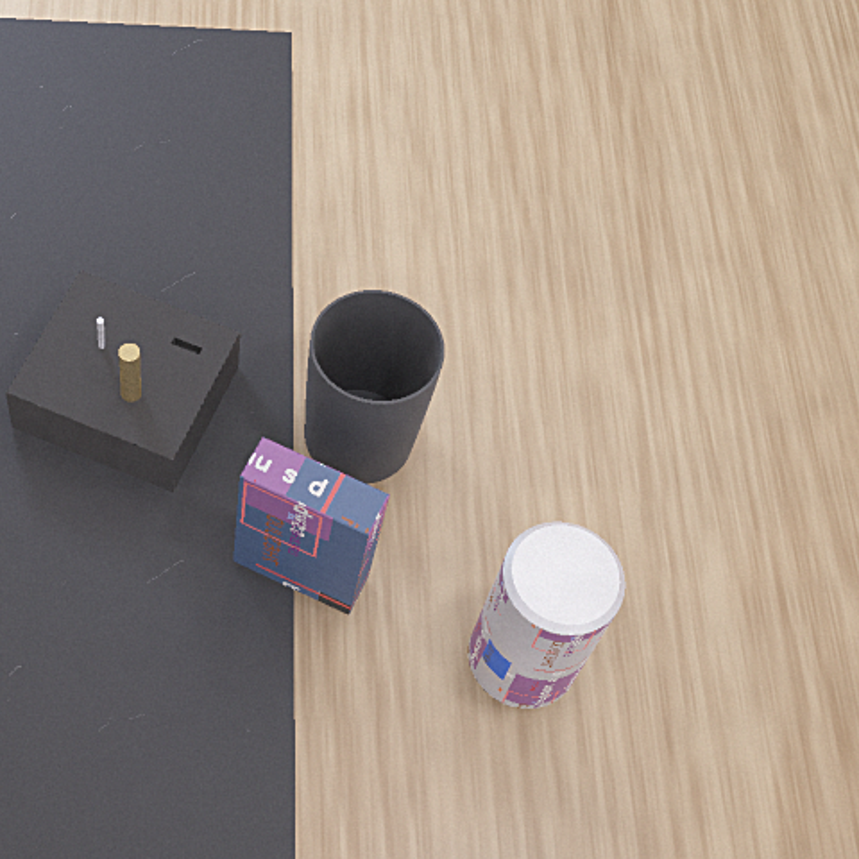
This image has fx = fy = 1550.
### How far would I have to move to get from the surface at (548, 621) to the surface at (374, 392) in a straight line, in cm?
25.1

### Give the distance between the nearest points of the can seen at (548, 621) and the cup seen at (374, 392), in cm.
10.5

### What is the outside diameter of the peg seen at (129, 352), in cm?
1.2

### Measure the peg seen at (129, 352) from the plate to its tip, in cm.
4.7

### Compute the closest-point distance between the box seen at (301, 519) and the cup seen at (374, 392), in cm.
4.9

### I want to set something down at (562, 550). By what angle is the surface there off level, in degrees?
0

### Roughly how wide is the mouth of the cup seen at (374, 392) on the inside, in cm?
7.5

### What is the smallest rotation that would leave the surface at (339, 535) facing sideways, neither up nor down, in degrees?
0

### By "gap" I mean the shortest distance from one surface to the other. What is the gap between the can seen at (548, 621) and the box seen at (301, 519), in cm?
7.1

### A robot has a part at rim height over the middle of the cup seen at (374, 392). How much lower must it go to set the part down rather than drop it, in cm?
10.5

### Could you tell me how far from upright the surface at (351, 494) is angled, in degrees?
90

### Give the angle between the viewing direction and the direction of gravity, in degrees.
31

